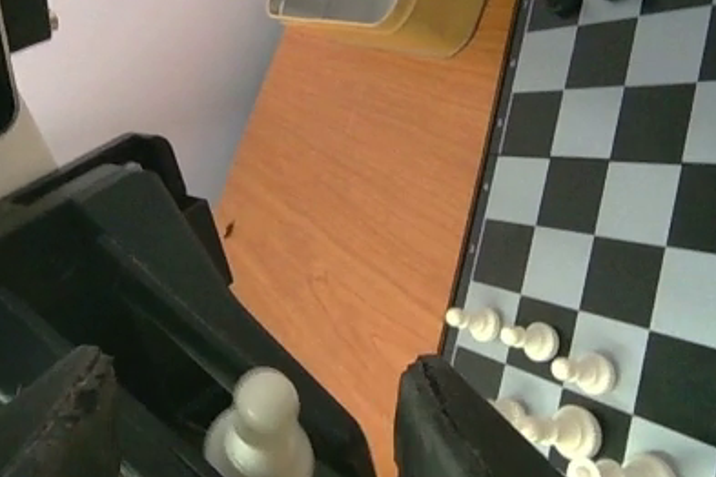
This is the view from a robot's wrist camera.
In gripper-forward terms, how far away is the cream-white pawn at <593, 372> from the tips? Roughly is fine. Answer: I'd say 128 millimeters.
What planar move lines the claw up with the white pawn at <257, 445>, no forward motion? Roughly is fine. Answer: Slide 1 millimeter to the left and 8 millimeters down.
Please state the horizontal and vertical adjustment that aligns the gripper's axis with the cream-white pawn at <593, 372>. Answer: To line the gripper up with the cream-white pawn at <593, 372> in its own frame, it should move 125 millimeters to the right and 130 millimeters down.
